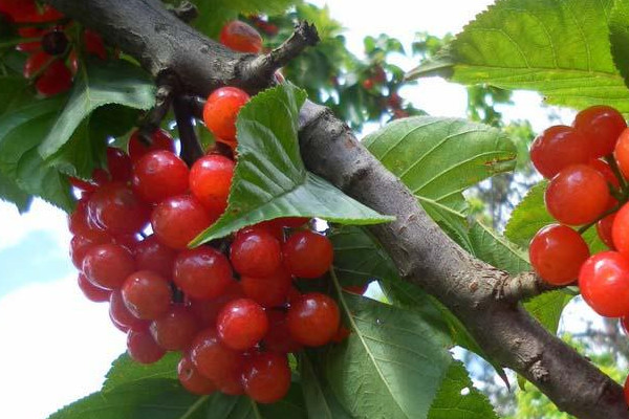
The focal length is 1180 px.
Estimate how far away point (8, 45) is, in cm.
43.3
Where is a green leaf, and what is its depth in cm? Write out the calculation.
Pixel: (279, 172)
Edge pixels: (247, 105), (300, 216)
Apparent size = sqrt((300 - 247)^2 + (216 - 105)^2) = 123 px
Actual size: about 3.3 cm
Distance = focal length * actual size / apparent size = 1180 * 3.3 / 123 = 31.7 cm
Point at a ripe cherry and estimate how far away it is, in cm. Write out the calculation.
Pixel: (212, 181)
Edge pixels: (212, 154), (213, 216)
Apparent size = sqrt((213 - 212)^2 + (216 - 154)^2) = 62 px
Actual size: about 1.8 cm
Distance = focal length * actual size / apparent size = 1180 * 1.8 / 62 = 34.3 cm
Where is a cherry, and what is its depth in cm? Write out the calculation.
Pixel: (217, 361)
Edge pixels: (197, 334), (240, 393)
Apparent size = sqrt((240 - 197)^2 + (393 - 334)^2) = 73 px
Actual size: about 2.2 cm
Distance = focal length * actual size / apparent size = 1180 * 2.2 / 73 = 35.6 cm
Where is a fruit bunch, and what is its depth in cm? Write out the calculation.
Pixel: (198, 282)
Edge pixels: (107, 150), (289, 382)
Apparent size = sqrt((289 - 107)^2 + (382 - 150)^2) = 295 px
Actual size: about 8.9 cm
Distance = focal length * actual size / apparent size = 1180 * 8.9 / 295 = 35.6 cm
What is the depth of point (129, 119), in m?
0.39
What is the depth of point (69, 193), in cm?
39.4
